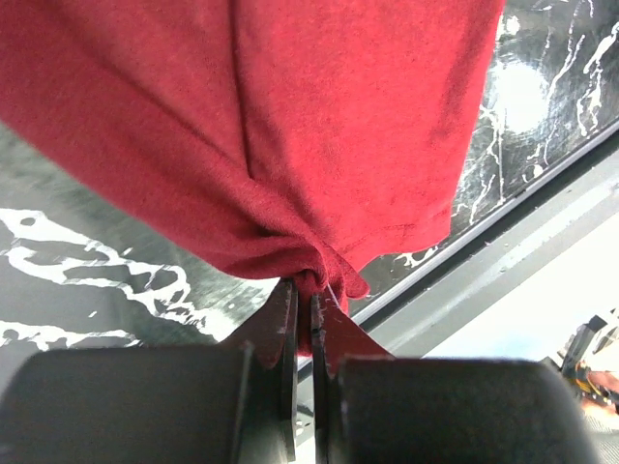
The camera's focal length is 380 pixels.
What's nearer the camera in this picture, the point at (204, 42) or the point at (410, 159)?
The point at (204, 42).
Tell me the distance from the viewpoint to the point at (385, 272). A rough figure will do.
About 270 mm.
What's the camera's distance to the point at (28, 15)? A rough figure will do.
About 102 mm.
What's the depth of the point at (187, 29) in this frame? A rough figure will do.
About 120 mm.
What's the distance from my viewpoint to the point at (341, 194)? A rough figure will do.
About 184 mm.
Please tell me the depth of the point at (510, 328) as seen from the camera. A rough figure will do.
About 491 mm.
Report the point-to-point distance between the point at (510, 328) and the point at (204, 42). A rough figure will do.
About 507 mm.
